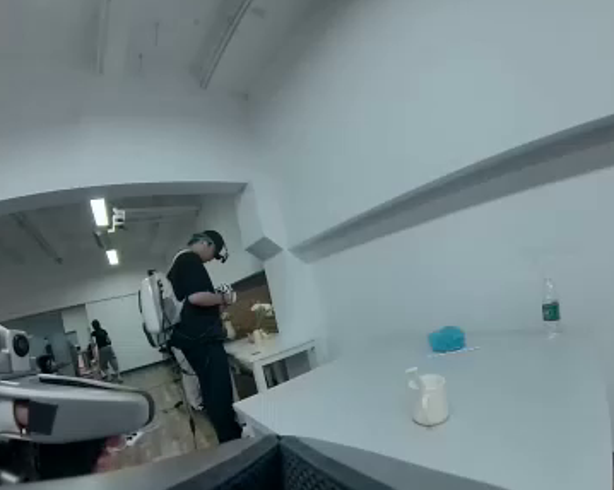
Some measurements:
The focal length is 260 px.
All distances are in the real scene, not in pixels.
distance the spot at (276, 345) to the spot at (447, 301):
1.14 m.
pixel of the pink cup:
Not in the image.
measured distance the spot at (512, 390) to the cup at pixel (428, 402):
0.25 m.
